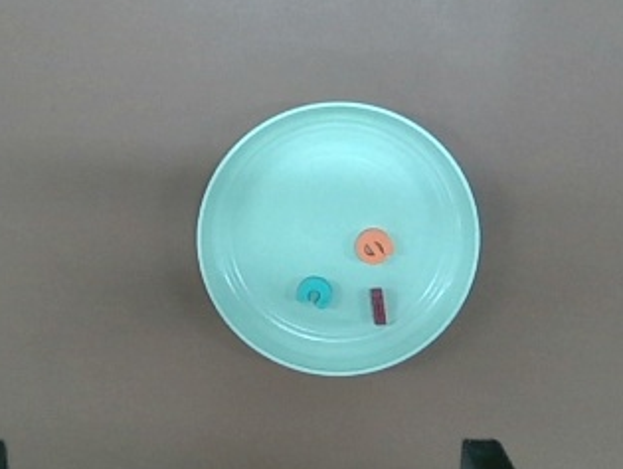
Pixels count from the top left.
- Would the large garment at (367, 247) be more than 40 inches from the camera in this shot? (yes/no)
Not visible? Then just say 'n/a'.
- n/a
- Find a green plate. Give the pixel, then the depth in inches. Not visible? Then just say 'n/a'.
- (319, 188), 21.6 inches
